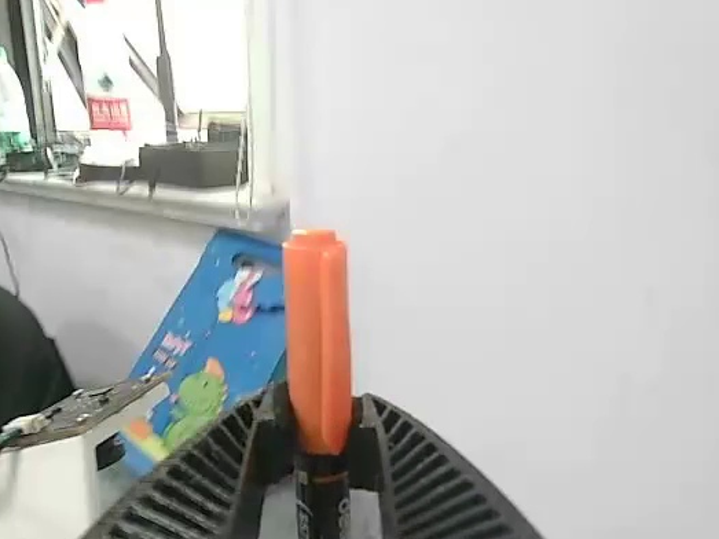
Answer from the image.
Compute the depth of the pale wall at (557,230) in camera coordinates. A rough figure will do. The pale wall at (557,230) sits 471 mm from the camera.
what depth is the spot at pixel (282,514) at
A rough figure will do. The estimated depth of the spot at pixel (282,514) from the camera is 570 mm.
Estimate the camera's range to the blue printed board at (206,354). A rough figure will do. The depth of the blue printed board at (206,354) is 674 mm.
